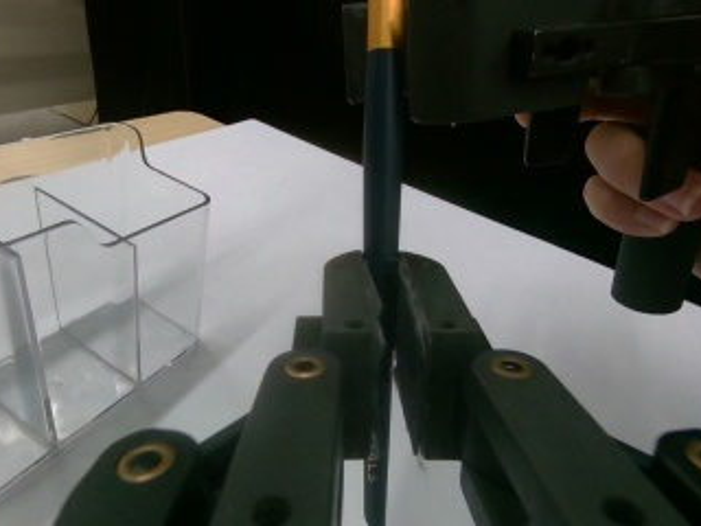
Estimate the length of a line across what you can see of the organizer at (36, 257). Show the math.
Real span ≈ 12.7 cm
Opposite edges: (39, 139), (39, 463)
Apparent span = 463 - 139 = 324 px
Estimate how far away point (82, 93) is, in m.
1.582
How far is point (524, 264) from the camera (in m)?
0.399
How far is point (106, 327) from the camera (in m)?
0.181
